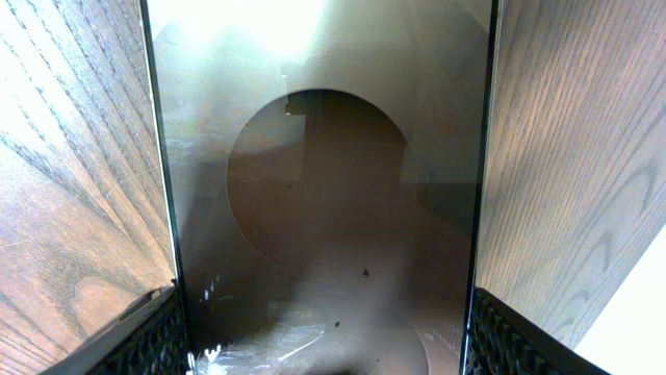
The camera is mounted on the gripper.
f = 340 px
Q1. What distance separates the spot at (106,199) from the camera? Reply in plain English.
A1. The spot at (106,199) sits about 6.8 in away.

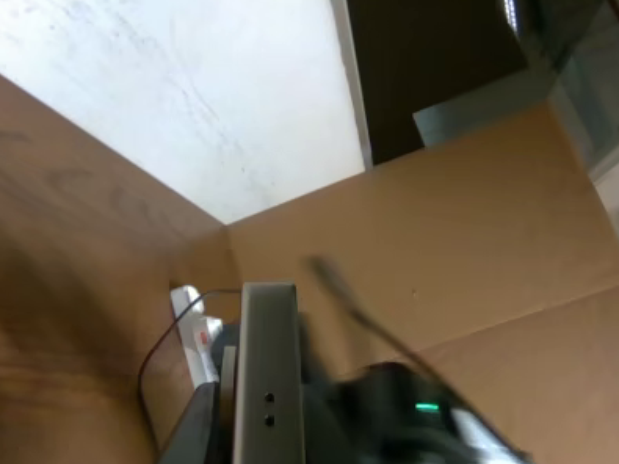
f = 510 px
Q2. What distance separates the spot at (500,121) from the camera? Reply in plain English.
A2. The spot at (500,121) sits about 43.0 in away.

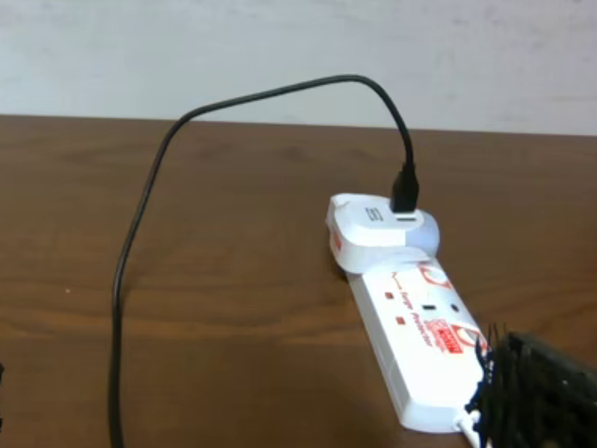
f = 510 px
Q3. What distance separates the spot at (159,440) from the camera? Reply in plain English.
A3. The spot at (159,440) sits about 10.2 in away.

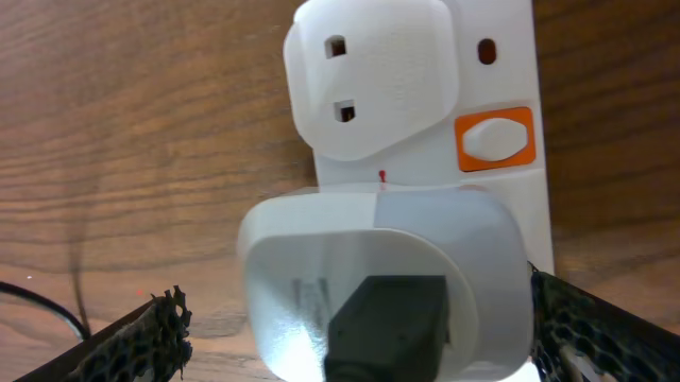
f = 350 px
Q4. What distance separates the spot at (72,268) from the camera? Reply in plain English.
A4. The spot at (72,268) sits about 7.5 in away.

